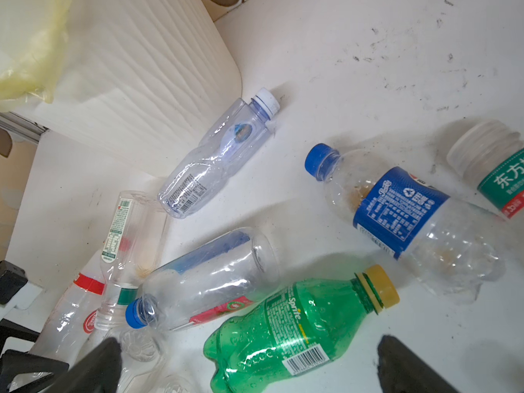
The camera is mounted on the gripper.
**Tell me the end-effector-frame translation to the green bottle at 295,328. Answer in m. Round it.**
right: 0.04, down: 0.08, forward: 0.07

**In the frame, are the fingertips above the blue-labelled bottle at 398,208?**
Nope.

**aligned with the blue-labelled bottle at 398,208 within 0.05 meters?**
Nope.

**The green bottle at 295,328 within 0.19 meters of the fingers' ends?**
Yep.

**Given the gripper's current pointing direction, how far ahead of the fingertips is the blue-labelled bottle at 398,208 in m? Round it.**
0.10

